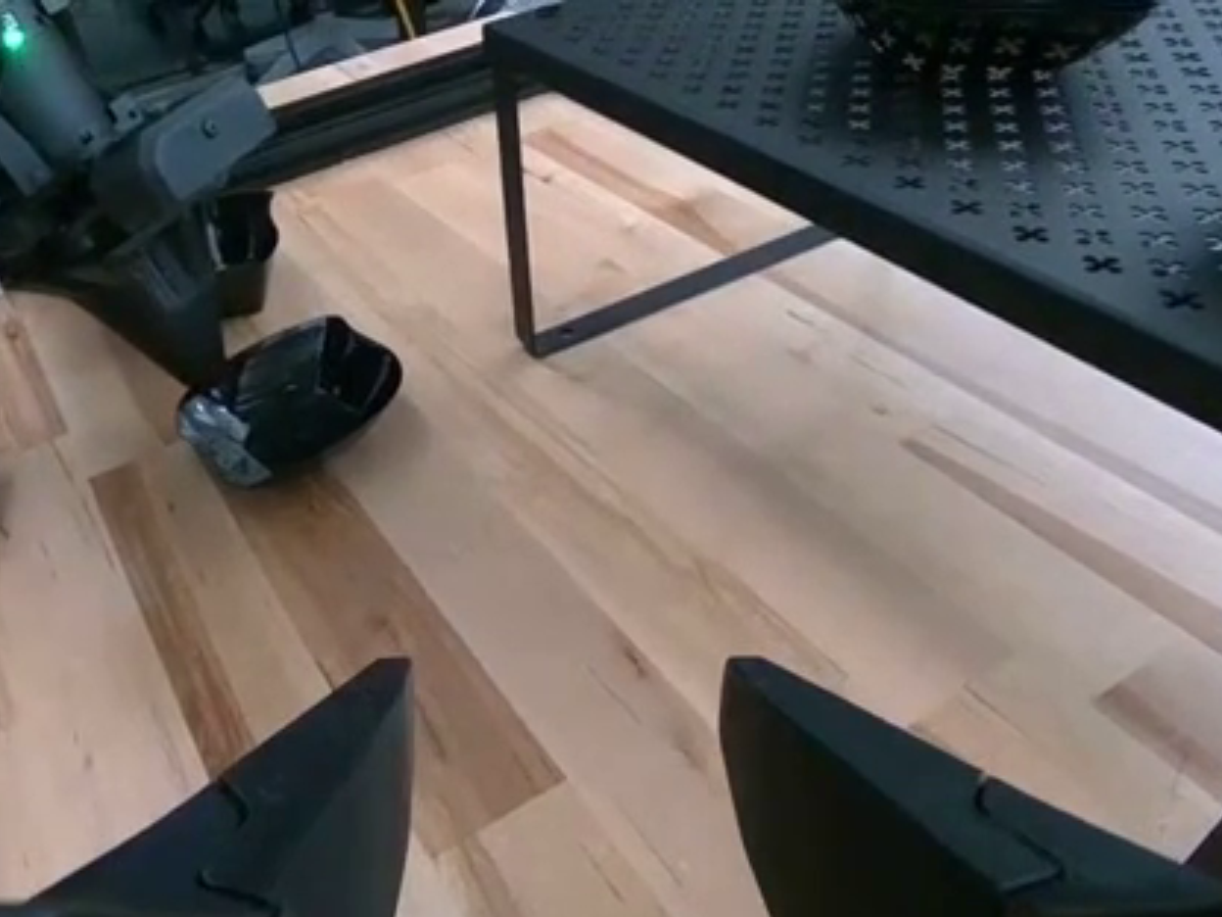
At full length, the teardrop plate measures close to 84 mm.
The scene depth at the teardrop plate is 371 mm.
